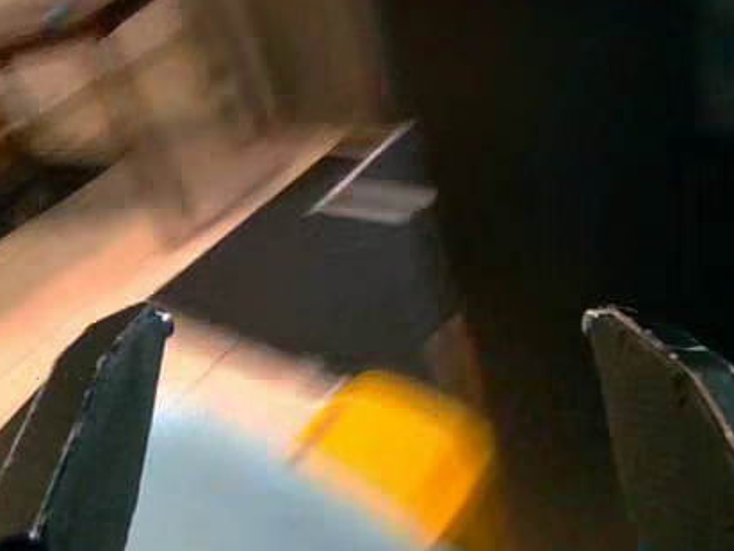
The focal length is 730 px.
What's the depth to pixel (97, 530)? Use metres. Looks like 0.079 m.
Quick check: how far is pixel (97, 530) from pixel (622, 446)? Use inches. I get 2.7 in.
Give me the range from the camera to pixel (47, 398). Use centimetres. I'd say 7.8 cm.
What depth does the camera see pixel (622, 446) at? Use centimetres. It's about 10.3 cm away.
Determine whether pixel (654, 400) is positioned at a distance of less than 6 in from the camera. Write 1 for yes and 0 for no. 1
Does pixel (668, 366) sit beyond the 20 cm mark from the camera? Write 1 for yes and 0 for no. 0
